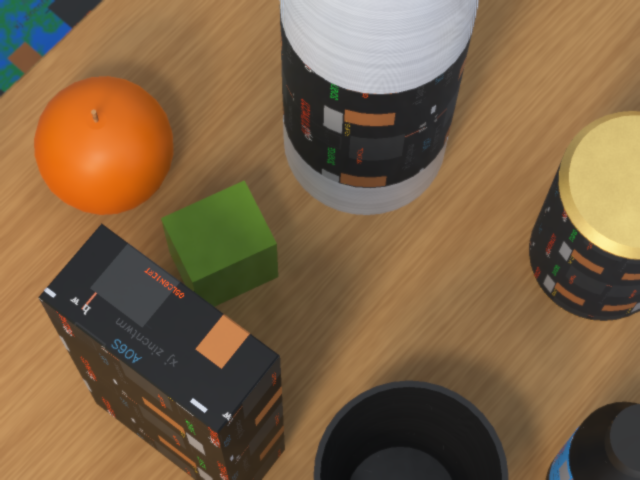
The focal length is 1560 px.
The camera sees the box at [168, 362] at a depth of 61 cm.
The distance between the camera and the block at [222, 245] comes out to 77 cm.
From where the picture was taken, the spot at [563, 463] is about 73 cm away.
